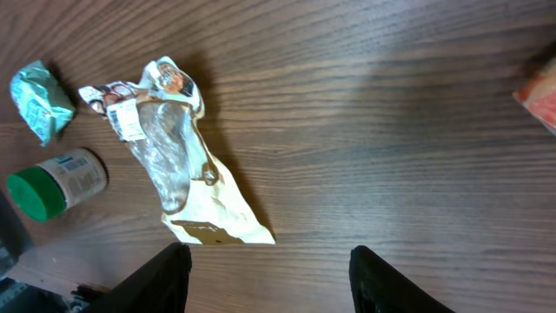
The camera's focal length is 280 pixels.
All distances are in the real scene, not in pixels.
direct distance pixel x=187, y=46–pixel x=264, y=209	17.6cm
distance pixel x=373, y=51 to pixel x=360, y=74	1.7cm
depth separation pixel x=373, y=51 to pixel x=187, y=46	5.9cm
